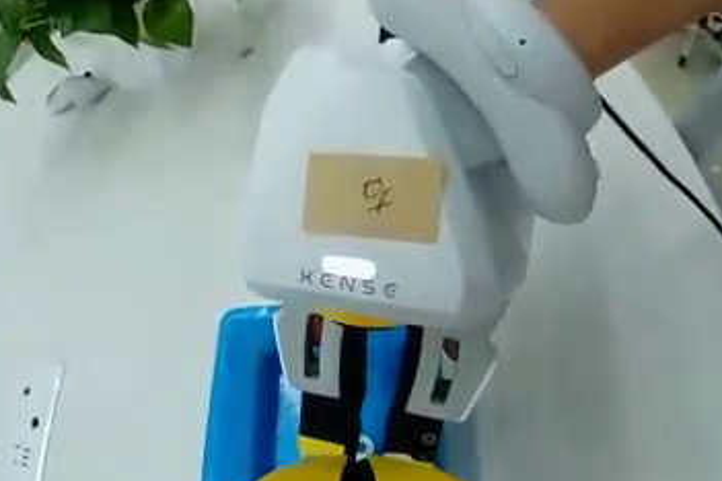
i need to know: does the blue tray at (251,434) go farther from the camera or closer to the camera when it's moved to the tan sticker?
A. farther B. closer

B

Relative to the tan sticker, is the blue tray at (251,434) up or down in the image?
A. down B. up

A

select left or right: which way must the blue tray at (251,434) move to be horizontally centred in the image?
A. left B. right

B

